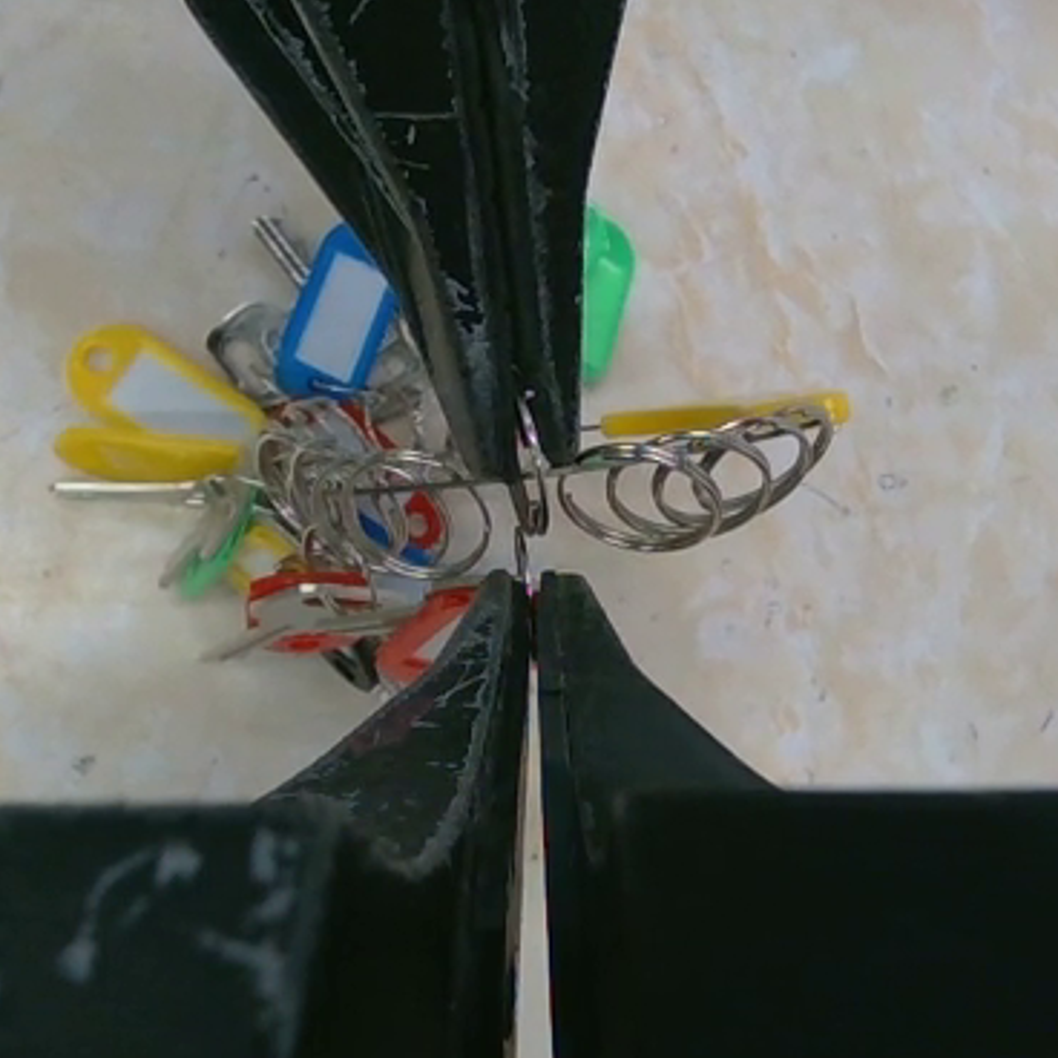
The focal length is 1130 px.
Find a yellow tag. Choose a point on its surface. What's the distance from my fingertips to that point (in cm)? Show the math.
Where the fingertips would meet: pixel (543, 596), depth ≈ 14.9 cm
Yellow tag: pixel (133, 383), depth ≈ 25.3 cm
Forward = object depth − fingertip depth = 25.3 − 14.9 = 10.4 cm
Right of the fingertips ≈ -9.5 cm
Down from the fingertips ≈ -3.4 cm
Straight-line distance = √(forward² + right² + down²) = √(10.4² + (-9.5)² + (-3.4)²) = 14.5 cm
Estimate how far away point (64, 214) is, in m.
0.254
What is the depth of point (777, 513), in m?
0.320
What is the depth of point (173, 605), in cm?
25.0
